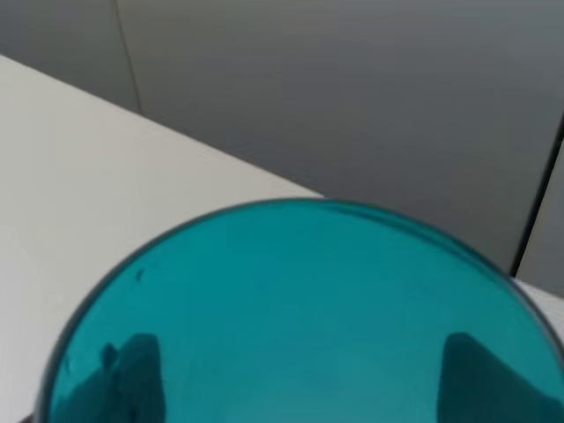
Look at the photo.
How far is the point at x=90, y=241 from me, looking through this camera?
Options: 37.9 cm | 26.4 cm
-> 26.4 cm
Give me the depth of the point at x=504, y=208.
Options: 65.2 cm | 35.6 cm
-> 35.6 cm
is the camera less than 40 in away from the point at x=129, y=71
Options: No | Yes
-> Yes
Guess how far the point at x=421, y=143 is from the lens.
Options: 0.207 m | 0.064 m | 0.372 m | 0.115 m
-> 0.372 m
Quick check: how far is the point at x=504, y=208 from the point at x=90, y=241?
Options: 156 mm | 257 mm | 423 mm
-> 257 mm
